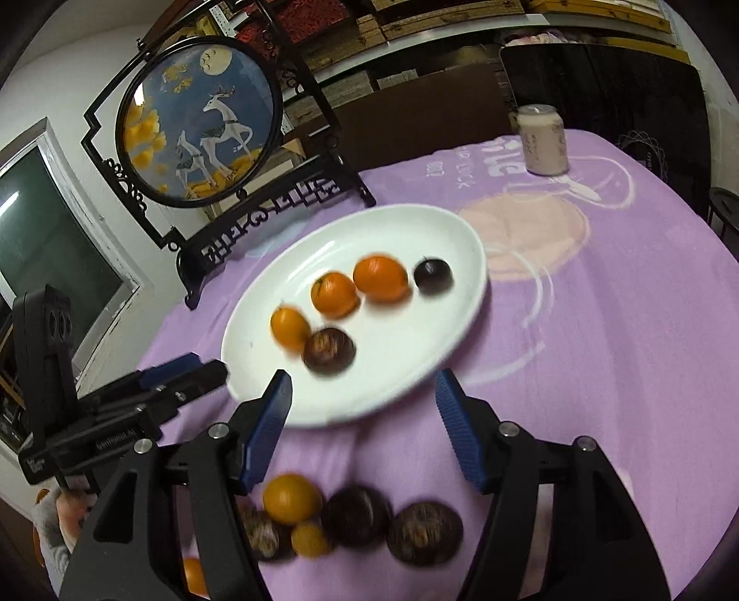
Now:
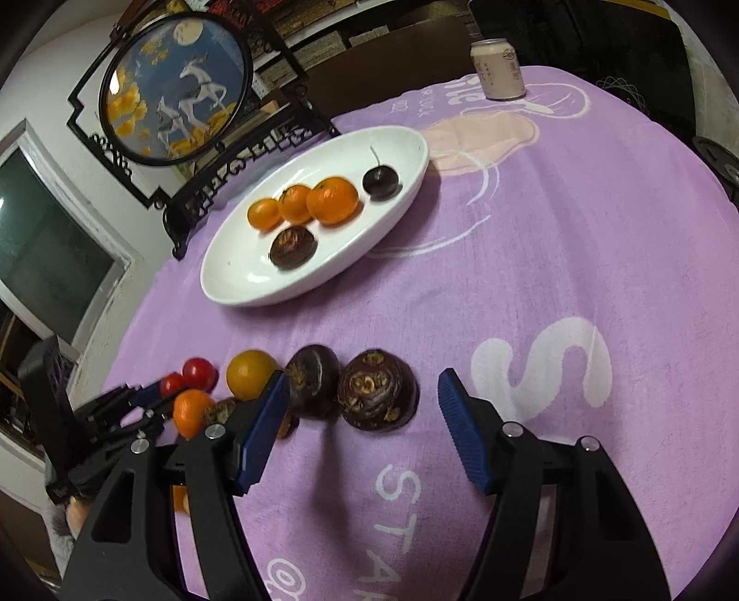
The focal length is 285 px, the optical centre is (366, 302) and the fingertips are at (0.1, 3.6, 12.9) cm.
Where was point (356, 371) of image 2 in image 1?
[409, 521]
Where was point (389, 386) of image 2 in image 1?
[441, 538]
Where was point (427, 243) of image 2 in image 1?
[477, 369]
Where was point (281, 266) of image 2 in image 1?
[315, 371]
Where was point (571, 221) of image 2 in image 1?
[624, 358]
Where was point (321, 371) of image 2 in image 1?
[372, 514]
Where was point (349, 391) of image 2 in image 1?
[402, 538]
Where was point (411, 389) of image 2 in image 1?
[460, 537]
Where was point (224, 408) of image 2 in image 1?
[259, 524]
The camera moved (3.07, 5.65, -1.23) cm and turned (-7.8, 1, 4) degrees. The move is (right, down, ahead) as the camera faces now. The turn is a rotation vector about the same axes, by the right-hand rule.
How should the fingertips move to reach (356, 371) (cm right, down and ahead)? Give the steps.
Same point in image 1: (409, 521)
Lens distortion: too large to triangulate
Estimated depth ~ 13.2 cm
Right of the camera = (x - centre x) * depth / focal length = (356 - 366) * 13.2 / 285 = -0.5 cm
Down from the camera = (y - centre y) * depth / focal length = (371 - 302) * 13.2 / 285 = 3.2 cm
Offset = (right, down, depth) - fingertips = (-0.5, 3.2, 13.2) - (0.1, 3.6, 12.9) = (-0.6, -0.4, 0.3) cm
Between the fingers? yes
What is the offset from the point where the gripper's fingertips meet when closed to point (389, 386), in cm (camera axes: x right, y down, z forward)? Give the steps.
Same point in image 1: (441, 538)
Lens distortion: too large to triangulate
Estimated depth ~ 12.3 cm
Right of the camera ~ 1.0 cm
Down from the camera ~ 3.8 cm
Offset = (right, down, depth) - fingertips = (1.0, 3.8, 12.3) - (0.1, 3.6, 12.9) = (0.9, 0.2, -0.6) cm
Between the fingers? yes
